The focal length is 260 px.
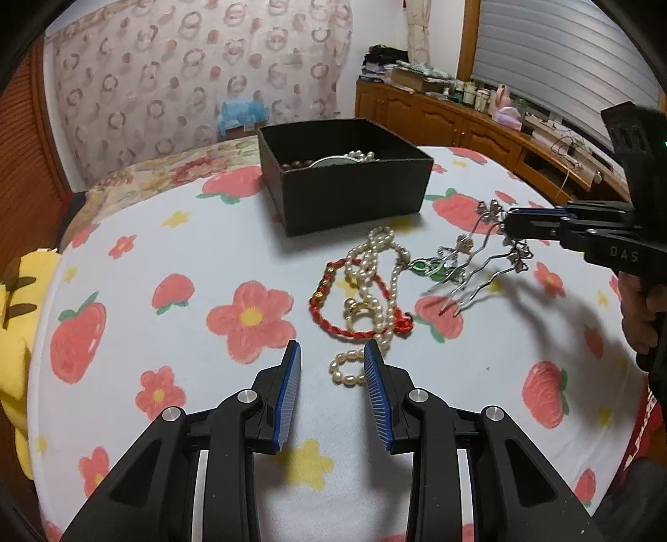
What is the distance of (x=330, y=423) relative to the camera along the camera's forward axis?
112 millimetres

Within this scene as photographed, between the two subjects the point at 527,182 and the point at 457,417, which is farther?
the point at 527,182

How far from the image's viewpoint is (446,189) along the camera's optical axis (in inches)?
10.41

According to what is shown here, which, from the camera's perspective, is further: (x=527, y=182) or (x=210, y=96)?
(x=210, y=96)

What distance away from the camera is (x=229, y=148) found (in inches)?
40.33

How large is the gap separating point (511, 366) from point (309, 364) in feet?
0.423

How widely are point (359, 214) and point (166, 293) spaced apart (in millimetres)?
161

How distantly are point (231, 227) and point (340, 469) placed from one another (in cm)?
19.5

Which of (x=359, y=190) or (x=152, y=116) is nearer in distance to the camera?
(x=359, y=190)

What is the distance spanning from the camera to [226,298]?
157 mm

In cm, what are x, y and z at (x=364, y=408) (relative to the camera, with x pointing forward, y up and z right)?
(11.8, -6.3, 1.5)

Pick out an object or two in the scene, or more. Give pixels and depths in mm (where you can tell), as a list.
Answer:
- red cord bracelet (334, 300)
- pearl necklace (375, 267)
- wooden sideboard (480, 125): 1015 mm
- white cloth (209, 259): 179 mm
- yellow plush toy (17, 334)
- black open box (346, 184): 175 mm

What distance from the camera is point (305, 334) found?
0.144 m

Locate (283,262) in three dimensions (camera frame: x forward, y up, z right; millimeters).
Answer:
(179, 15, -35)

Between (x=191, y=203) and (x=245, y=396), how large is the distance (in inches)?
9.01

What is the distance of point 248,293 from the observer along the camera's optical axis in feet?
0.527

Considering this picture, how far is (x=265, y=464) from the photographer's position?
0.315 feet

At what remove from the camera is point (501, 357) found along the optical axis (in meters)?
0.135
